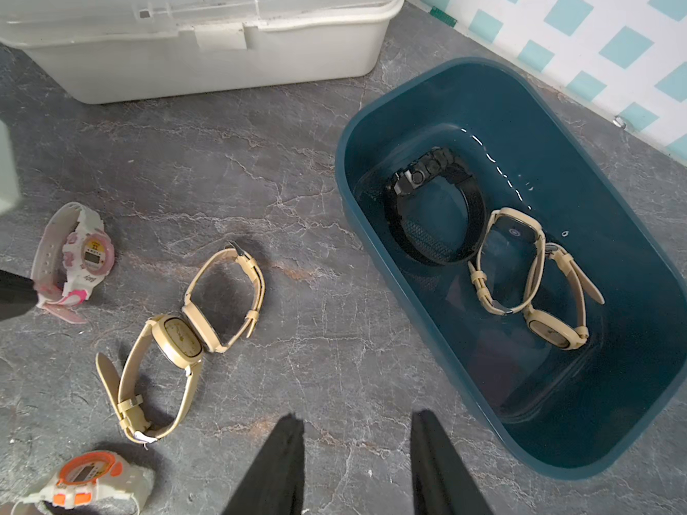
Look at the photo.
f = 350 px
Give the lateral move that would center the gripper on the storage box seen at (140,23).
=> The left/right displacement of the storage box seen at (140,23) relative to the tool tip is 0.133 m to the left.
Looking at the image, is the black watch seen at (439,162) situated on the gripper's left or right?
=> From the hand's current position, the black watch is to the right.
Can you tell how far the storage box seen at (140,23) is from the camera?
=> Relative to the camera, the storage box seen at (140,23) sits at a depth of 0.212 m.
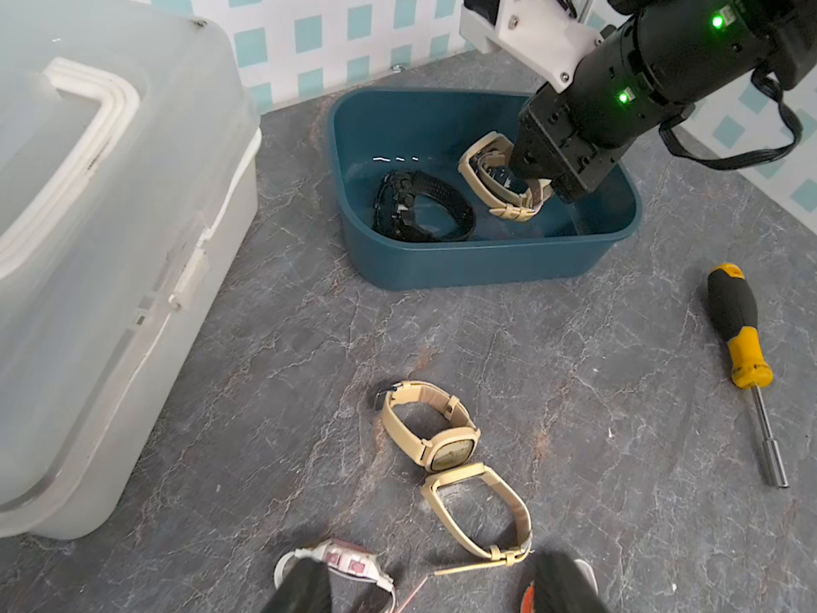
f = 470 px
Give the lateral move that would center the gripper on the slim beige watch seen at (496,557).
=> The left/right displacement of the slim beige watch seen at (496,557) relative to the tool tip is 0.041 m to the right.
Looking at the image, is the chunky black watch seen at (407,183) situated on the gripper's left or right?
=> From the hand's current position, the chunky black watch seen at (407,183) is to the left.
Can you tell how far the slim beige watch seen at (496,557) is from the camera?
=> Relative to the camera, the slim beige watch seen at (496,557) sits at a depth of 0.269 m.
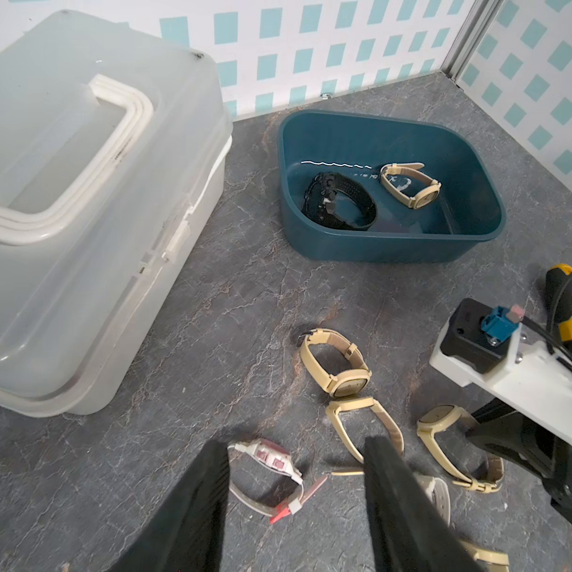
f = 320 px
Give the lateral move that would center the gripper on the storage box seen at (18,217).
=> The left/right displacement of the storage box seen at (18,217) relative to the tool tip is 0.145 m to the left.
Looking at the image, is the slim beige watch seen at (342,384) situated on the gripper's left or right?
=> From the hand's current position, the slim beige watch seen at (342,384) is to the right.
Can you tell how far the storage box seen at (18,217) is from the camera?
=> Relative to the camera, the storage box seen at (18,217) sits at a depth of 0.170 m.
